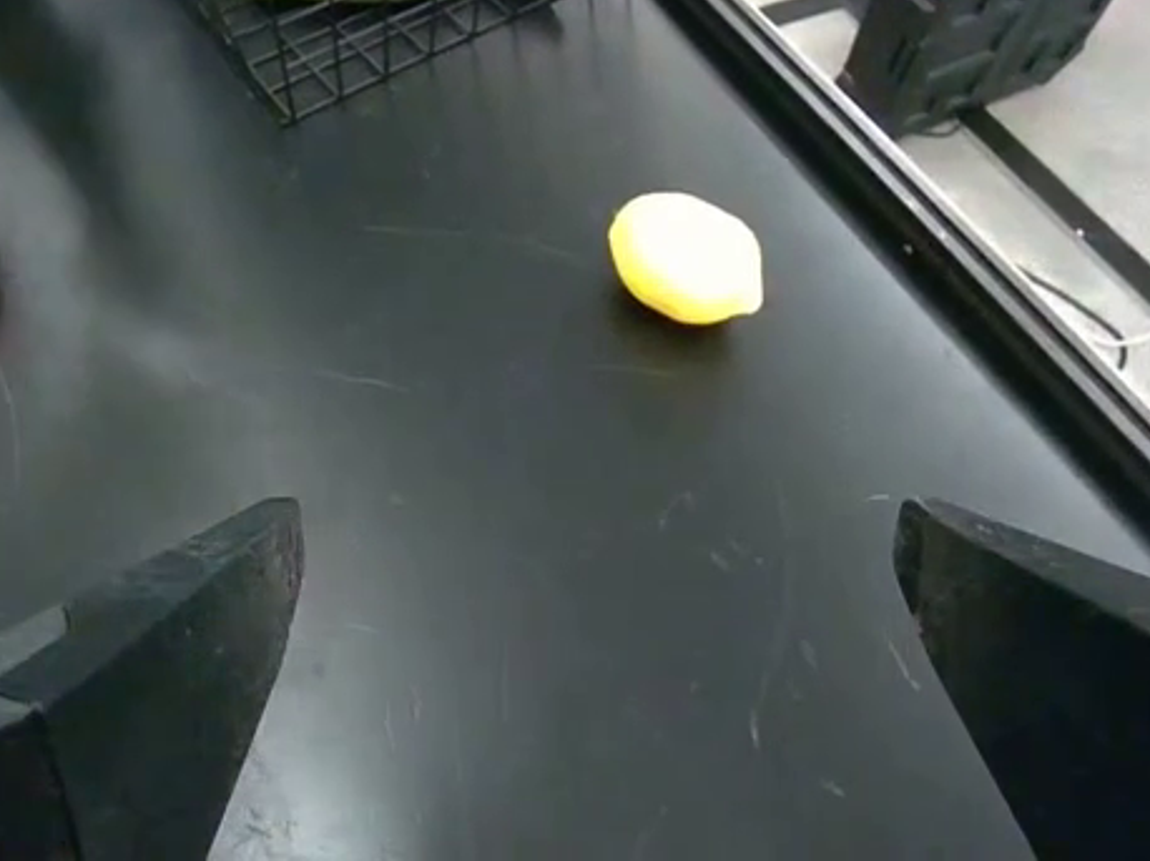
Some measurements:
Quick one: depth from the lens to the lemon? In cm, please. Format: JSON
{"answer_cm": 33.8}
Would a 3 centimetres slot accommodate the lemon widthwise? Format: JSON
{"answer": false}
